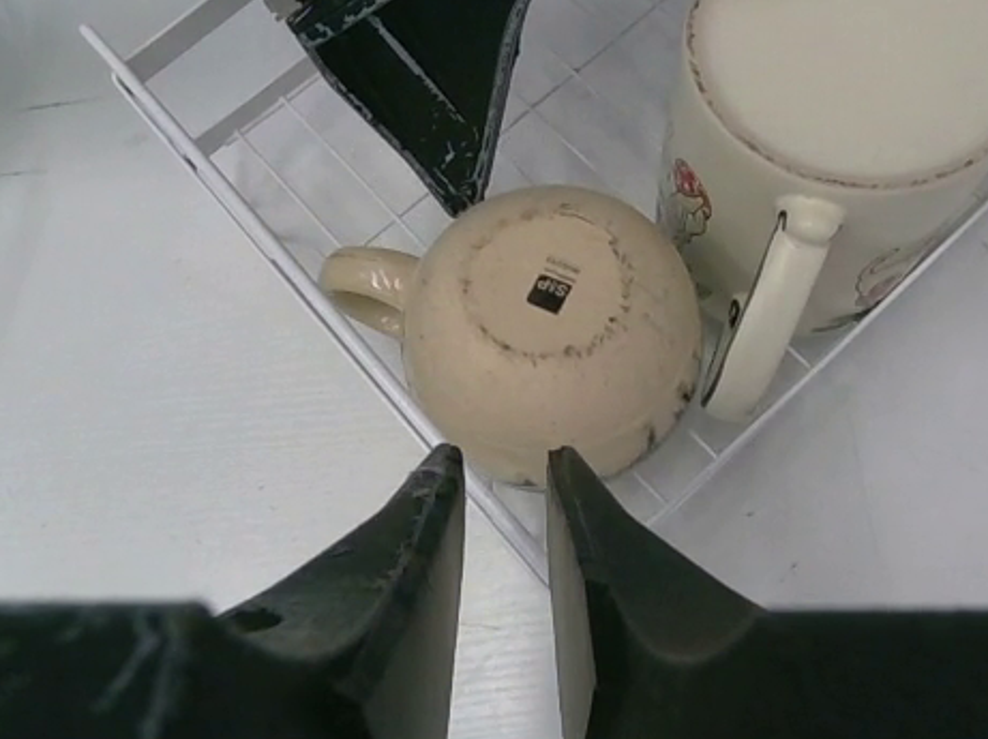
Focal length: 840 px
Which border of the frame, right or left, lies furthest from the cream mug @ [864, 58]? Left
To place a caption next to the cream mug outside the gap between the cream mug and the gripper, should it sit to the right or left of the cream mug? Right
